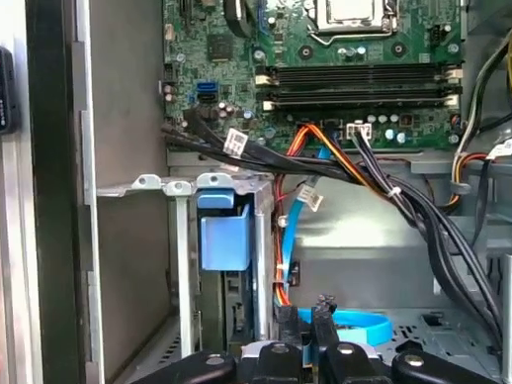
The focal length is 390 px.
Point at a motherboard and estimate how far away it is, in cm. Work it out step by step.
Pixel: (326, 26)
Opposite edges: (164, 39), (461, 39)
Size in the image = 461 − 164 = 297 px
Physical size ≈ 24.3 cm
Distance from the camera = focal length × physical size ÷ size in the image = 390 × 24.3 ÷ 297 = 31.9 cm
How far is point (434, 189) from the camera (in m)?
0.329
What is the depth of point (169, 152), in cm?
34.2
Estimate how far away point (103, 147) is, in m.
0.236
